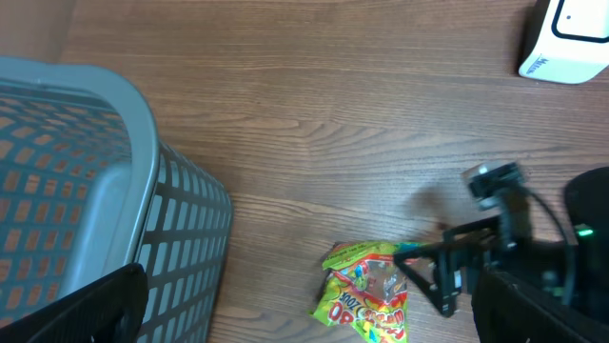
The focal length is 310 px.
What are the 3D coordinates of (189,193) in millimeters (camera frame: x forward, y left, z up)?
(291, 110, -20)

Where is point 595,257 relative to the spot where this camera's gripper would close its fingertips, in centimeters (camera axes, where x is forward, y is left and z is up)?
(9.8, -18.4, -2.0)

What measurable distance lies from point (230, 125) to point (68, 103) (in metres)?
0.250

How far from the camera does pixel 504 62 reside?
0.450 metres

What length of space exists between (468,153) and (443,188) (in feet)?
0.200

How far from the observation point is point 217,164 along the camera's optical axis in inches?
19.23

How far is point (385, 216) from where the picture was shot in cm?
43.5

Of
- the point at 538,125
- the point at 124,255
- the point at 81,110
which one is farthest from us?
the point at 538,125

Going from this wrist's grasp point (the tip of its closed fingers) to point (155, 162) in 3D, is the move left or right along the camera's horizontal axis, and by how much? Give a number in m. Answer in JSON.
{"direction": "left", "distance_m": 0.093}

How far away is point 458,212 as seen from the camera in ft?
1.383

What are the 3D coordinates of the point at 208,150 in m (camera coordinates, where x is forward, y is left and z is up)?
(0.496, 0.156, 0.036)

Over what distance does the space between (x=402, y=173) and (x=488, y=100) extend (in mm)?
165

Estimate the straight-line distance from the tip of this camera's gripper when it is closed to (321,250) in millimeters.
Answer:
354

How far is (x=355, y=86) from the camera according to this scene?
478mm

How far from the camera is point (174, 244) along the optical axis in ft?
0.909

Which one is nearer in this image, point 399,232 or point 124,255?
point 124,255

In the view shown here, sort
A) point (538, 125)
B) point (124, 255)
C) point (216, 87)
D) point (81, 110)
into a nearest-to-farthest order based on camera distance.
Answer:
point (124, 255), point (81, 110), point (538, 125), point (216, 87)

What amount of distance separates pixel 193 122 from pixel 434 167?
382 mm

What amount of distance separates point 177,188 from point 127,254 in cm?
8.5

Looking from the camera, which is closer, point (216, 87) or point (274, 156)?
point (274, 156)

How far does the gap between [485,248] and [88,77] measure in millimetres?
339

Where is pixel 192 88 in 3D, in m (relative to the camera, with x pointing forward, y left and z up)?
(0.522, 0.193, 0.143)

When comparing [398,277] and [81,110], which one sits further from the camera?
[398,277]

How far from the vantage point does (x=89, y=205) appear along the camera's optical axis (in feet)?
1.587

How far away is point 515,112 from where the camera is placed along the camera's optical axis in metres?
0.434

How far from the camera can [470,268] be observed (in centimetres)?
28.2

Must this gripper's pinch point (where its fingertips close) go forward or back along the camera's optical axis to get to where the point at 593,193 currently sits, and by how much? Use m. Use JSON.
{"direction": "forward", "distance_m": 0.106}
